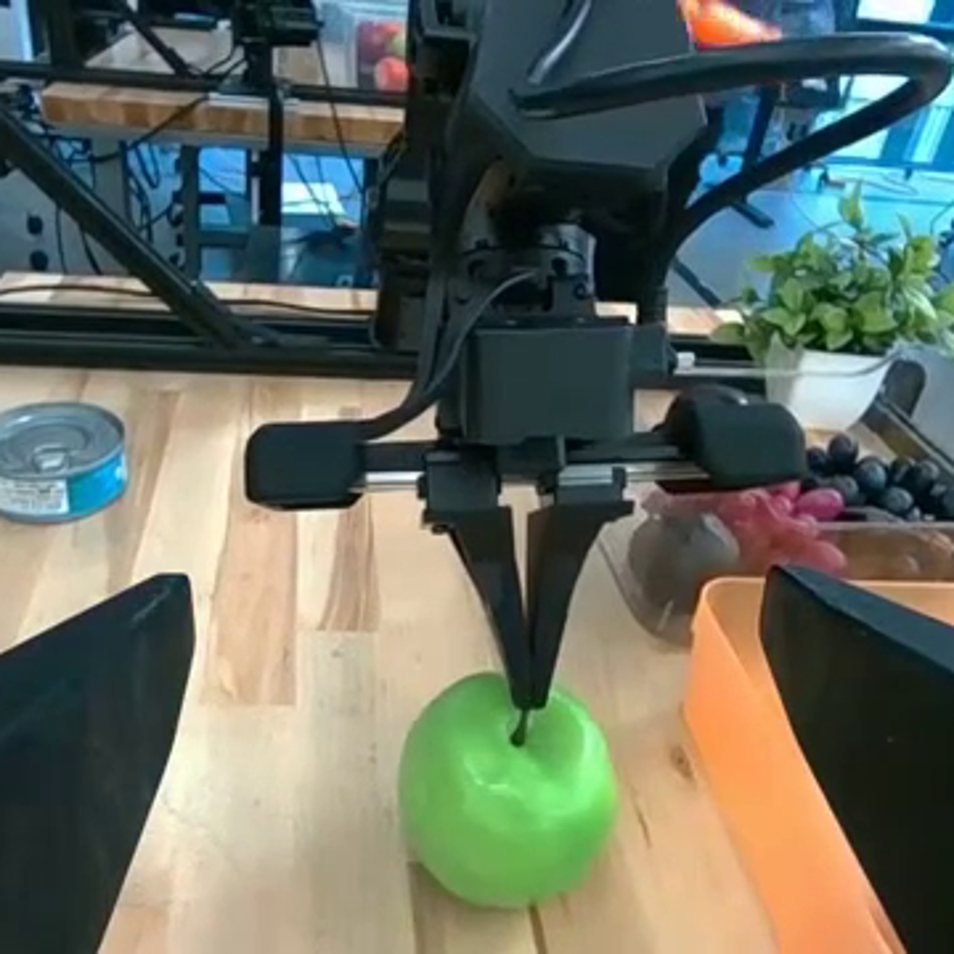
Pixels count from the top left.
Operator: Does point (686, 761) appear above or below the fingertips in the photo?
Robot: below
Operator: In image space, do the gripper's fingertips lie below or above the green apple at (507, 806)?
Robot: above
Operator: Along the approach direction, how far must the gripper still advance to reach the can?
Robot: 36.9cm
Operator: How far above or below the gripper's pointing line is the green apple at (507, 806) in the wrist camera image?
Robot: 14.6cm down
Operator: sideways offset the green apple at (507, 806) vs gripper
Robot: 1.9cm to the right
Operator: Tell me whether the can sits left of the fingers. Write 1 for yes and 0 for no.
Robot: 1
